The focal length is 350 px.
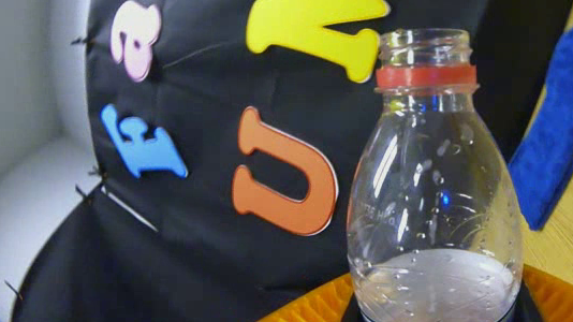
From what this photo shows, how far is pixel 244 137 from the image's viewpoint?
76.3cm

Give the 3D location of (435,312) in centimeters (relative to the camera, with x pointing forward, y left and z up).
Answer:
(8.9, -4.0, -5.4)

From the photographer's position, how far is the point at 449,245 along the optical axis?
0.285ft

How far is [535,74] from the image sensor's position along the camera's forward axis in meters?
0.442

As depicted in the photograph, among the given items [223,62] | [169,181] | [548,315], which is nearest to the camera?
[548,315]

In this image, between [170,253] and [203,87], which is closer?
[203,87]

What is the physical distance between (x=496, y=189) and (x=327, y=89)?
22.12 inches

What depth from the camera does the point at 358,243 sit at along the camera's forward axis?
0.342 feet

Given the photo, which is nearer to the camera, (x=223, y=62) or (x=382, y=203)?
(x=382, y=203)

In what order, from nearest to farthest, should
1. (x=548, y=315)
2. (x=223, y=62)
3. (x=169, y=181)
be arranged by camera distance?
1. (x=548, y=315)
2. (x=223, y=62)
3. (x=169, y=181)

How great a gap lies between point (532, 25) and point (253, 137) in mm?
607

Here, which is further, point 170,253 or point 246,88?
point 170,253

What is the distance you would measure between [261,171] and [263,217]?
125 millimetres

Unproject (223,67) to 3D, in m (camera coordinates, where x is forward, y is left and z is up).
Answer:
(0.719, 0.149, 0.217)

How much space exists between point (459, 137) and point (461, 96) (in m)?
0.014

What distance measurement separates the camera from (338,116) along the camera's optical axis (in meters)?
0.637

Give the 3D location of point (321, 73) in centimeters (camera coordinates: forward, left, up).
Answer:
(61.7, -5.9, 18.1)

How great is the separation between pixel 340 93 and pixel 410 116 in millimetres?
542

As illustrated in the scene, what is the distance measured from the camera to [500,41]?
1.448 feet

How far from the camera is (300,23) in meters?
0.590

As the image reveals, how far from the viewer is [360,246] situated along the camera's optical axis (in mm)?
104

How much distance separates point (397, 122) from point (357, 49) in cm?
51.2

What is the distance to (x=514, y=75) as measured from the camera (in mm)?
455
